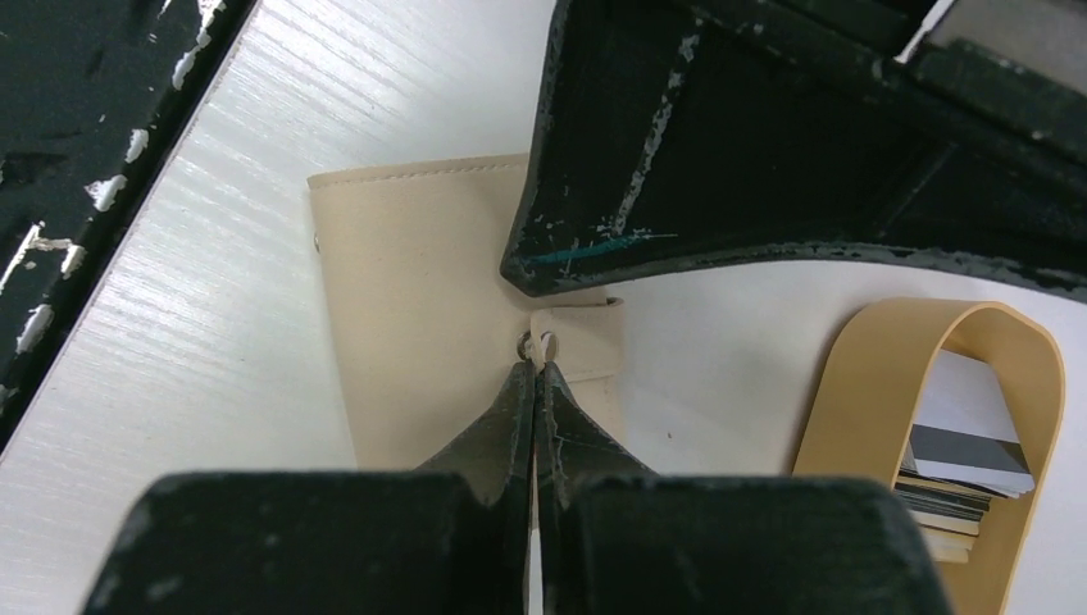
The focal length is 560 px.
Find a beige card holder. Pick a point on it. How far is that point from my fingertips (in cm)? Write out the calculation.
Where the fingertips would meet: at (534, 371), depth ~ 15.0 cm
Beige card holder: at (432, 319), depth ~ 14.6 cm
Ahead = object depth - fingertip depth = 14.6 - 15.0 = -0.4 cm
Right of the fingertips ~ -2.7 cm
Down from the fingertips ~ -1.4 cm
Straight-line distance = sqrt(ahead**2 + right**2 + down**2) = sqrt((-0.4)**2 + (-2.7)**2 + (-1.4)**2) = 3.1 cm
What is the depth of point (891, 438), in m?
0.19
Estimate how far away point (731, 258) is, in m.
0.10
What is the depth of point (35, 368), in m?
0.12
